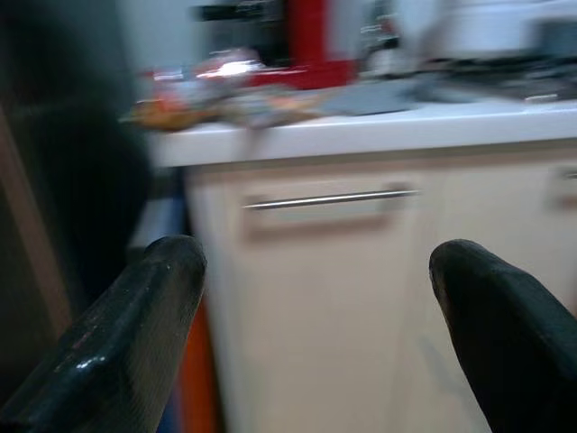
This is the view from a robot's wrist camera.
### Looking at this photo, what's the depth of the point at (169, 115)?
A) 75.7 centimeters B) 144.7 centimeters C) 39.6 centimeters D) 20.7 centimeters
C)

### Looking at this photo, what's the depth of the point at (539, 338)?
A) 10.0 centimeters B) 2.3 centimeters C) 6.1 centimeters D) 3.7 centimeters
C)

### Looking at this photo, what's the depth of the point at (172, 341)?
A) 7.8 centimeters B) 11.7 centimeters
A)

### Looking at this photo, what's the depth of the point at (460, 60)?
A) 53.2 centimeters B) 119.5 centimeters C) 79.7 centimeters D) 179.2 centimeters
C)

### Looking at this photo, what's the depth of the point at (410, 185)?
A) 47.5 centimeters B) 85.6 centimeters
A)

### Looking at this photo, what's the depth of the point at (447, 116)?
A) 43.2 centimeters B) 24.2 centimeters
A)

